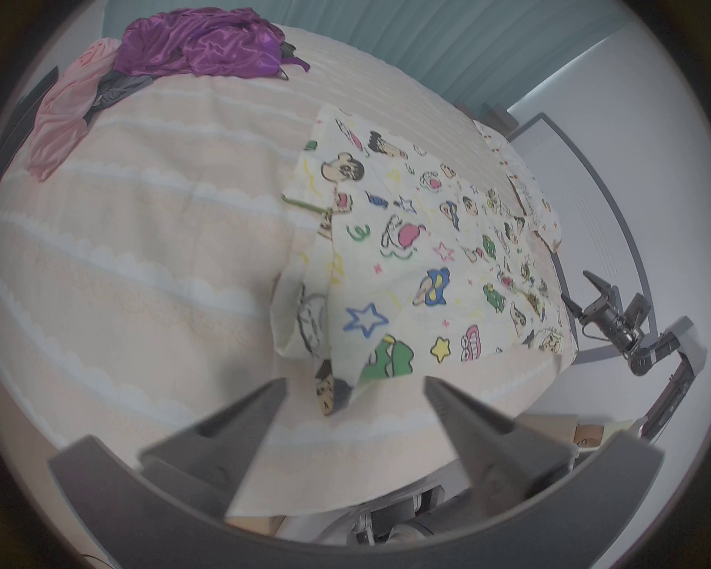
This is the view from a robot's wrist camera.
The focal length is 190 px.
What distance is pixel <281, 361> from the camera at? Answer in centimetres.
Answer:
10.8 cm
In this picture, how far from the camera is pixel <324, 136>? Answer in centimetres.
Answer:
18.4 cm
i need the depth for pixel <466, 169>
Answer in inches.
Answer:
14.8 in
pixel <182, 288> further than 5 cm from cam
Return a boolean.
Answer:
true
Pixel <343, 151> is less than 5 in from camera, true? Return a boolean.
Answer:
false
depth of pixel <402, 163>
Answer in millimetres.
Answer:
232 mm
